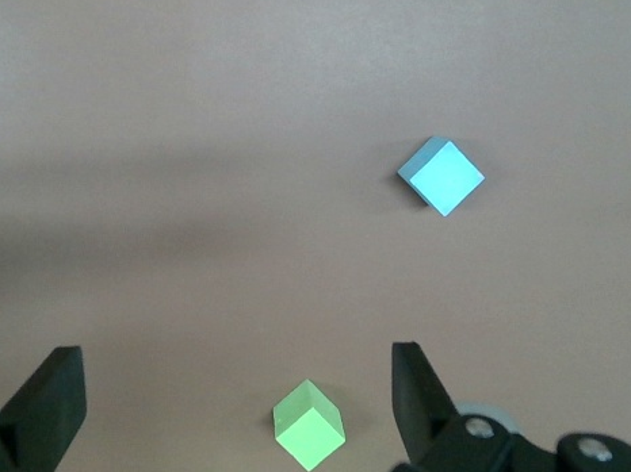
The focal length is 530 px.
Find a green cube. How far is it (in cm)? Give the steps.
Pixel: (308, 425)
Endpoints: (284, 399), (332, 451)
Apparent size = √((332 − 284)² + (451 − 399)²) = 71 px
Physical size ≈ 8.1 cm
Distance from the camera = focal length × physical size / apparent size = 530 × 8.1 / 71 = 60.5 cm
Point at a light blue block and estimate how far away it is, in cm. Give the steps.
Pixel: (443, 177)
Endpoints: (419, 151), (464, 197)
Apparent size = √((464 − 419)² + (197 − 151)²) = 64 px
Physical size ≈ 7.2 cm
Distance from the camera = focal length × physical size / apparent size = 530 × 7.2 / 64 = 59.6 cm
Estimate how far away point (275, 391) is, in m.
0.661
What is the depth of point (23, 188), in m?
0.620
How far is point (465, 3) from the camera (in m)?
0.594
